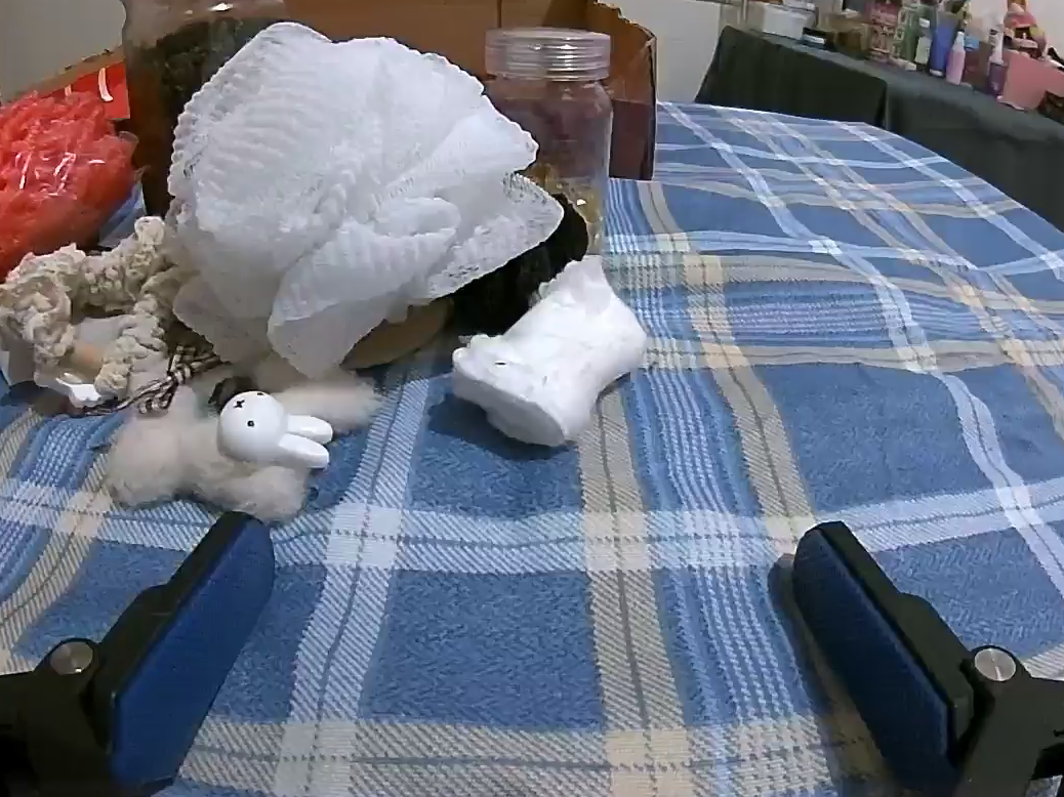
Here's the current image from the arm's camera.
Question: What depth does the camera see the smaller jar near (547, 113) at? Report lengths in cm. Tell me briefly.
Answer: Looking through the camera, the smaller jar near (547, 113) is about 18.4 centimetres away.

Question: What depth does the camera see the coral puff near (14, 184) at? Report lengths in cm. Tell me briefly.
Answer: Looking through the camera, the coral puff near (14, 184) is about 13.1 centimetres away.

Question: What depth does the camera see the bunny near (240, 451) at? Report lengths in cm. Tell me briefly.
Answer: Looking through the camera, the bunny near (240, 451) is about 10.9 centimetres away.

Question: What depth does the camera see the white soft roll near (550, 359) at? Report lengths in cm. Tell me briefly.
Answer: Looking through the camera, the white soft roll near (550, 359) is about 13.5 centimetres away.

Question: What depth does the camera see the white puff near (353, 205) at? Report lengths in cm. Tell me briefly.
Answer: Looking through the camera, the white puff near (353, 205) is about 11.5 centimetres away.

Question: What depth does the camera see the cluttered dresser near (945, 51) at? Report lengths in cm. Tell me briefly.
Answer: Looking through the camera, the cluttered dresser near (945, 51) is about 105.0 centimetres away.

